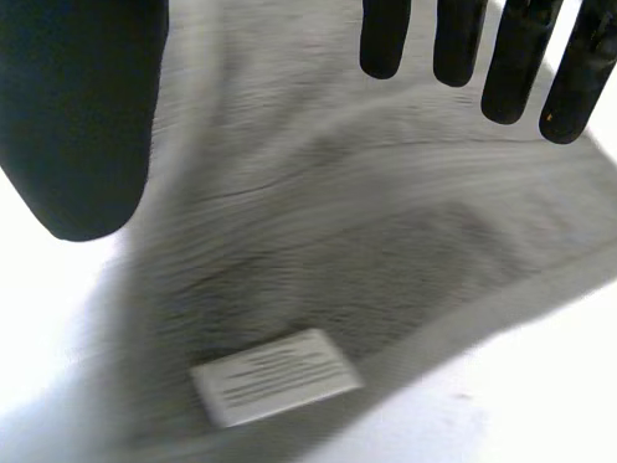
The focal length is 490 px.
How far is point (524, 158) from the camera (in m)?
0.33
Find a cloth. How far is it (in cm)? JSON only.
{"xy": [395, 233], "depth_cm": 23.9}
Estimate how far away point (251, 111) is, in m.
0.24
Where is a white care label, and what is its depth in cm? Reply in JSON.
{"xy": [277, 376], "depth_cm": 17.4}
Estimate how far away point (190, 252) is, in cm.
18.7
